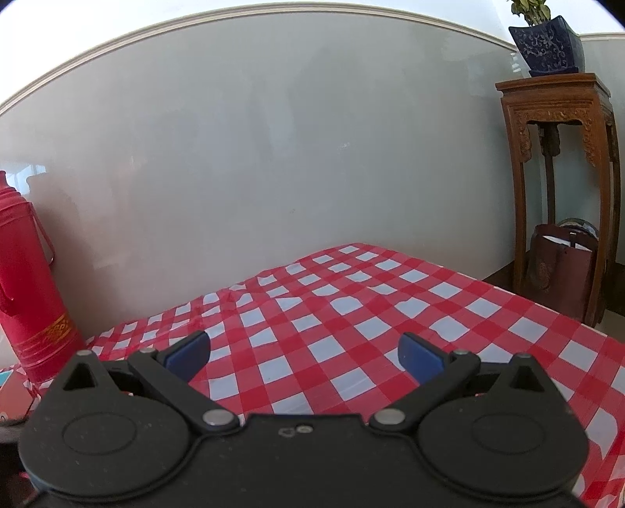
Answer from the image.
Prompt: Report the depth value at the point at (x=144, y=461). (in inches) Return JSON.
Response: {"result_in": 1.5}

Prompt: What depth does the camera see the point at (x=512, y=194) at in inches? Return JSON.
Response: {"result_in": 29.8}

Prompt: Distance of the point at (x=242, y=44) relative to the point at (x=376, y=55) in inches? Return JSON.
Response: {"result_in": 11.8}

